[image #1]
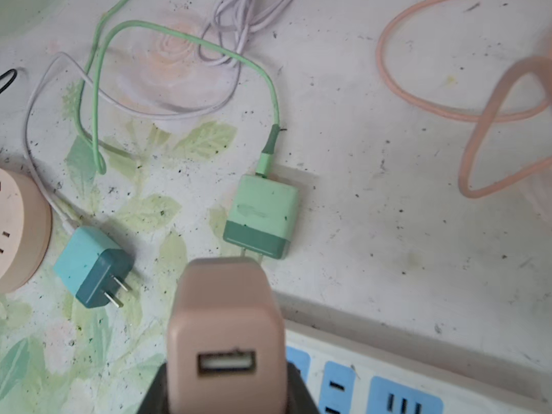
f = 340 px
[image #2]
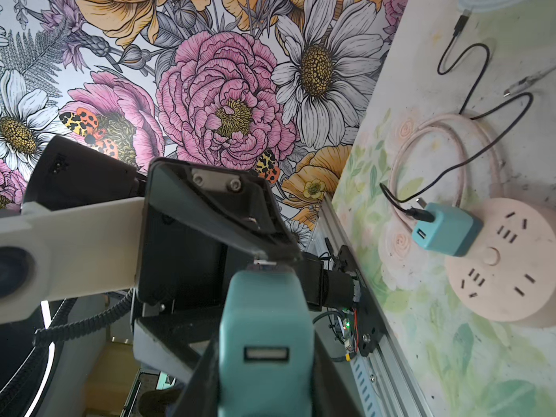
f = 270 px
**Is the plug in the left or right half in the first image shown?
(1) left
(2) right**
1

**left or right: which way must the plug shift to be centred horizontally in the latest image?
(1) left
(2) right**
1

